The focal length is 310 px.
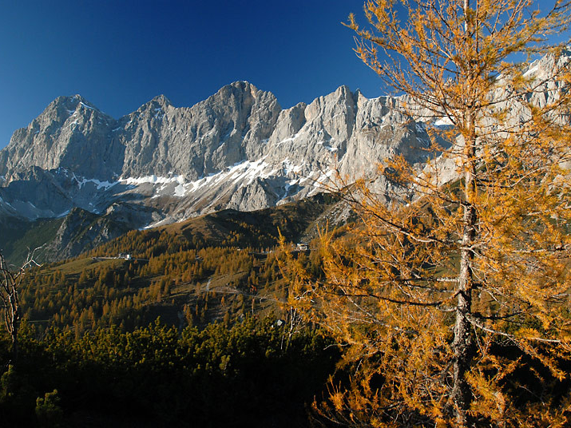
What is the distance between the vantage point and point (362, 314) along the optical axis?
572 centimetres

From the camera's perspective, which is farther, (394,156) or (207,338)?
(207,338)

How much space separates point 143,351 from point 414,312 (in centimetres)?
705

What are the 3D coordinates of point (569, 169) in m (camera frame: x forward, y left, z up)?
(4.60, -4.05, 0.63)

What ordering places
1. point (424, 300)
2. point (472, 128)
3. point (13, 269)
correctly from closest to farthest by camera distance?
1. point (472, 128)
2. point (424, 300)
3. point (13, 269)

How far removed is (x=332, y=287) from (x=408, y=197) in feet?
7.07

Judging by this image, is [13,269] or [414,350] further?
[13,269]

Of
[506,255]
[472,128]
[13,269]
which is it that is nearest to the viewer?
[506,255]

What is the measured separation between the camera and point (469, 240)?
16.7 feet

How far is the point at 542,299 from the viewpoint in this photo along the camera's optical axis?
13.0ft

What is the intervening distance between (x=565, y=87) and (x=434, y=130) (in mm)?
1735

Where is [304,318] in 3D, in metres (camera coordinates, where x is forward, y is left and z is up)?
(5.42, -0.33, -1.82)

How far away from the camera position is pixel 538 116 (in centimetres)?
448

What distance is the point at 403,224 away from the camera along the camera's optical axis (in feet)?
17.4

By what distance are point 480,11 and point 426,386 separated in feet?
20.3

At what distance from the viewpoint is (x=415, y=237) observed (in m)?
5.23

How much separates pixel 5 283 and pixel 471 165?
10731mm

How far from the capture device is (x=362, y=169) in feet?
16.5

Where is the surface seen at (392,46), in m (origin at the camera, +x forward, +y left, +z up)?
(5.38, -1.82, 2.85)

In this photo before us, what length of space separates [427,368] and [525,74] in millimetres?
5209

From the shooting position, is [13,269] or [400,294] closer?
[400,294]

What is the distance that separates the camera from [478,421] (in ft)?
19.4

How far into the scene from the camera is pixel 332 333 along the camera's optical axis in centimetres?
568
